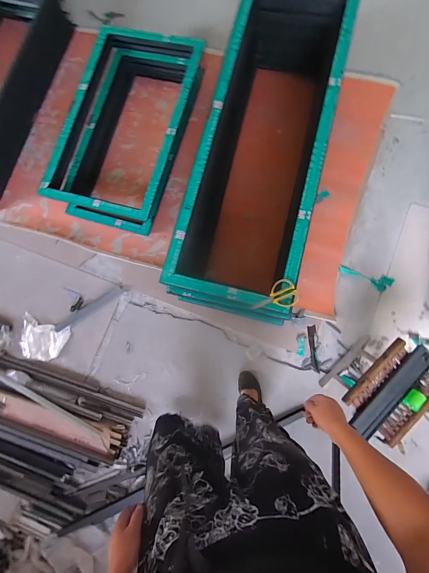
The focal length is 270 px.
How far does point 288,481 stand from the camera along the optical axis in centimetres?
45.4

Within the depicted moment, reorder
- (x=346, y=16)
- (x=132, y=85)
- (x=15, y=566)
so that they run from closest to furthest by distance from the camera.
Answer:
(x=346, y=16)
(x=15, y=566)
(x=132, y=85)

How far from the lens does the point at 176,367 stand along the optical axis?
54.74 inches

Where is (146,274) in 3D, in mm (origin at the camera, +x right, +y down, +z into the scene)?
(-362, -65, 1457)

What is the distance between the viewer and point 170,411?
4.414ft

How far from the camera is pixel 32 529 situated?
127.2 cm

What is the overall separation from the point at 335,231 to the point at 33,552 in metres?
2.086

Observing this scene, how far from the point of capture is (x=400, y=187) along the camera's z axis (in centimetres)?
141.9

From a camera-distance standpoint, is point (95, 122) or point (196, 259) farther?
point (95, 122)

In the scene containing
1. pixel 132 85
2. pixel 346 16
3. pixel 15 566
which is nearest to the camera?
pixel 346 16

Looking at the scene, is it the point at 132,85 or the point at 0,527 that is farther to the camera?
the point at 132,85

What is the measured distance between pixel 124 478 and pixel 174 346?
644 mm

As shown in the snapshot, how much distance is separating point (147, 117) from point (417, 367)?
1.800 metres

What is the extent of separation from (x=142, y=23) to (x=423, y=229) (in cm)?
212.1

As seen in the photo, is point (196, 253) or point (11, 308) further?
point (11, 308)

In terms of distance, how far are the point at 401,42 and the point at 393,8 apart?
192mm

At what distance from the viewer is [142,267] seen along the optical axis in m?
1.443

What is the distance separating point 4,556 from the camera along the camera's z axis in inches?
48.61

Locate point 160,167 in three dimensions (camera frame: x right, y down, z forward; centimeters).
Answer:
(-25.3, -56.2, 128.3)

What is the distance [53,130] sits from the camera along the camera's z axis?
1.580 meters

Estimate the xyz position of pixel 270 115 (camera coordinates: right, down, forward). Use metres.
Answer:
(0.303, -0.930, 1.479)

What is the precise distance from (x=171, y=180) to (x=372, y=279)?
3.868 feet

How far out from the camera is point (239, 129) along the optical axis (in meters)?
1.512
